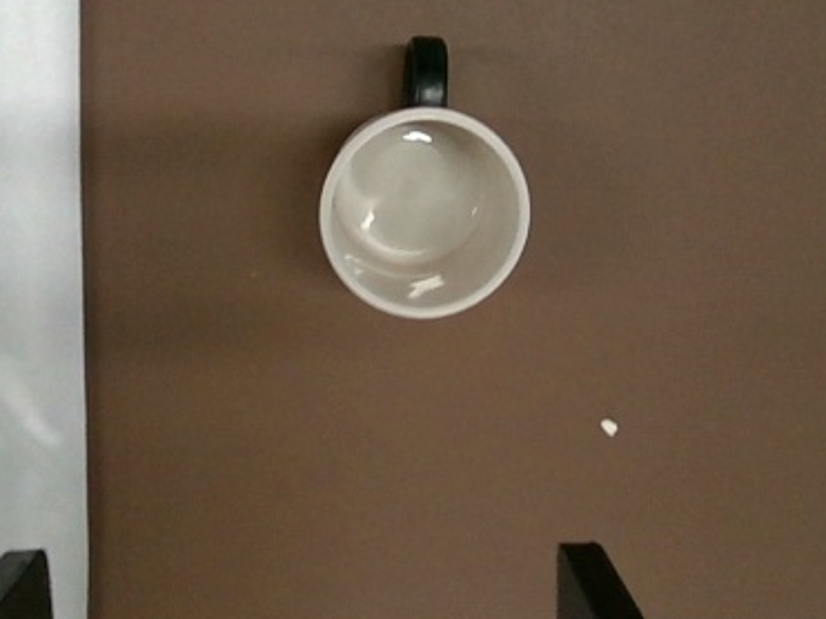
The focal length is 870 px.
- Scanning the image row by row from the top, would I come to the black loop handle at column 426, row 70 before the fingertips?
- Yes.
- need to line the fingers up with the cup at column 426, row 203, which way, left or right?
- Right.
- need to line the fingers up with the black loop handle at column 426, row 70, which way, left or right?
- Right.
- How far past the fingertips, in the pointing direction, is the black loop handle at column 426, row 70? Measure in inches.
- About 10.7 in.
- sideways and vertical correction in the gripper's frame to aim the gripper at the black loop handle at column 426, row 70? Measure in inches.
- 1.7 in right / 4.5 in up.
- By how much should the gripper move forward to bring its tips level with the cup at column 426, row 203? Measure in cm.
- About 31.4 cm.
